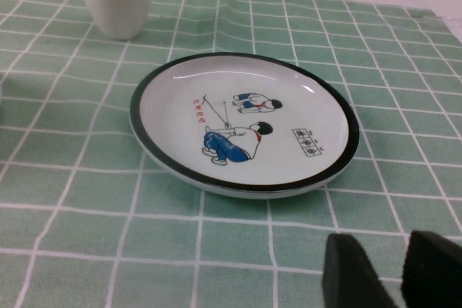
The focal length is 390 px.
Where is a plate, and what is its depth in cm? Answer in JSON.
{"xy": [244, 125], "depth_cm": 35.0}
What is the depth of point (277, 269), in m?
0.251
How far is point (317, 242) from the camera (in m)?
0.272
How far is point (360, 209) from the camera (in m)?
0.302
